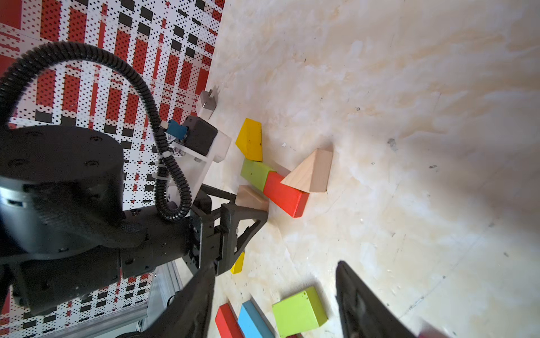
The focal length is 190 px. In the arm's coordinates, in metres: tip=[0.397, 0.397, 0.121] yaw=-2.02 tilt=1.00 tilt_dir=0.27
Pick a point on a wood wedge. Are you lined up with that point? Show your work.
Wood wedge: at (310, 173)
Spot straight below the gripper: (360, 248)
Offset right in the image ≈ -0.028 m
Offset up in the image ≈ 0.062 m
Image right, in the arm's axes = (cos(yaw), sin(yaw)) = (cos(-2.02), sin(-2.02)) = (-0.434, -0.901)
Image up, in the arm's axes = (-sin(yaw), cos(yaw)) = (0.901, -0.434)
Move = offset right · image right + offset up · image up = -0.028 · (-0.434, -0.901) + 0.062 · (0.901, -0.434) = (0.068, -0.002) m
Target = tip + move = (0.397, 0.397) + (0.068, -0.002) = (0.465, 0.395) m
Length of the move = √(0.068² + (-0.002)²) = 0.068 m
Lined up (within 0.02 m)? 0.068 ≥ 0.02, so no
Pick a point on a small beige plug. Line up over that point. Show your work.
Small beige plug: at (206, 102)
Spot straight below the gripper: (360, 248)
Offset right in the image ≈ -0.283 m
Offset up in the image ≈ 0.238 m
Image right, in the arm's axes = (cos(yaw), sin(yaw)) = (cos(-2.02), sin(-2.02)) = (-0.434, -0.901)
Image up, in the arm's axes = (-sin(yaw), cos(yaw)) = (0.901, -0.434)
Move = offset right · image right + offset up · image up = -0.283 · (-0.434, -0.901) + 0.238 · (0.901, -0.434) = (0.337, 0.152) m
Target = tip + move = (0.397, 0.397) + (0.337, 0.152) = (0.734, 0.549) m
Length of the move = √(0.337² + 0.152²) = 0.370 m
Already lined up (within 0.02 m)? 0.370 ≥ 0.02, so no
